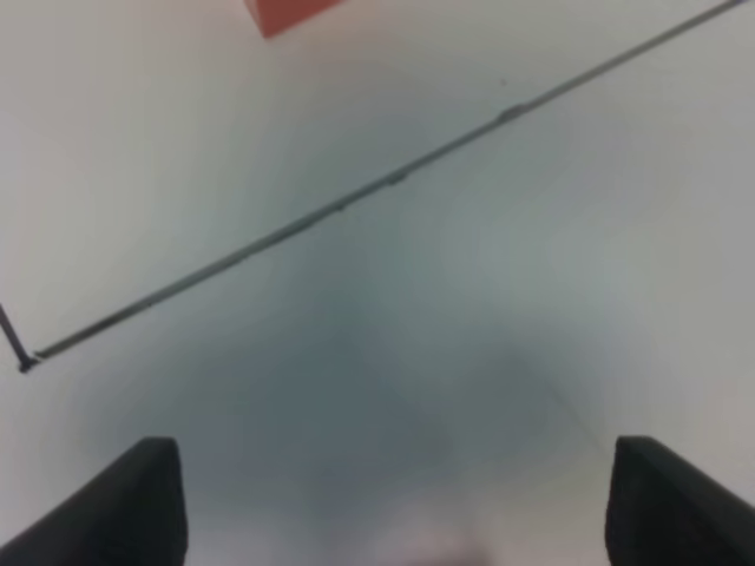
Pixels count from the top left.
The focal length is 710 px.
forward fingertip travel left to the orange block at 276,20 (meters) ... 0.10
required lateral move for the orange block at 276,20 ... left
